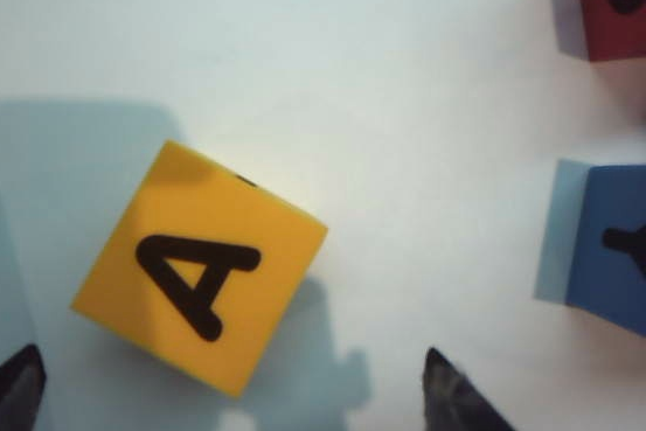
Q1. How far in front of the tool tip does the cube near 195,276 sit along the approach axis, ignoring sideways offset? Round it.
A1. Close to 4 cm.

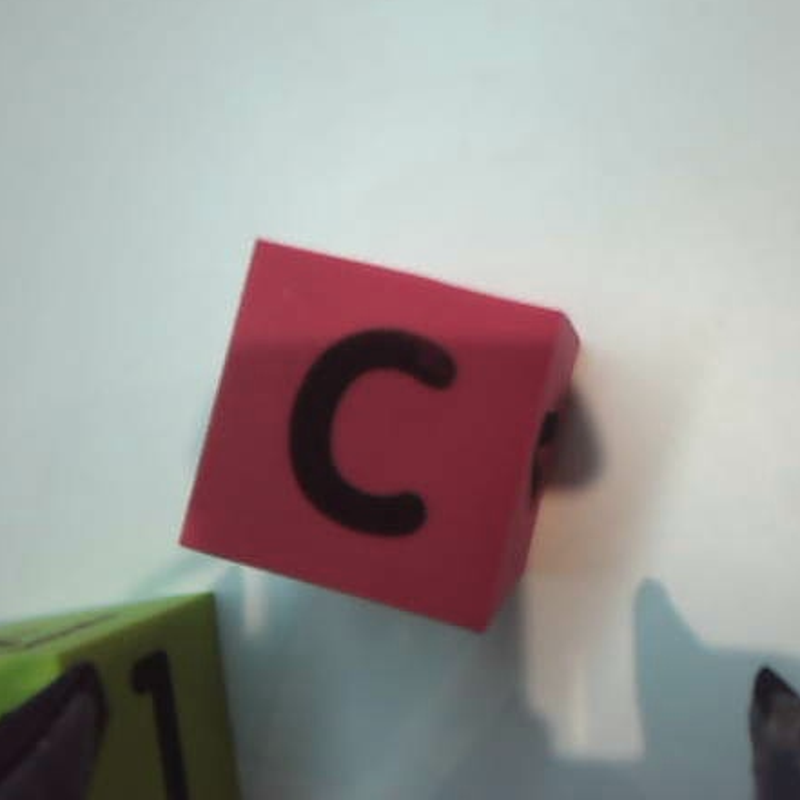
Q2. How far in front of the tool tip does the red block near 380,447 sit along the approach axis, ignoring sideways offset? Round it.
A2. Close to 4 cm.

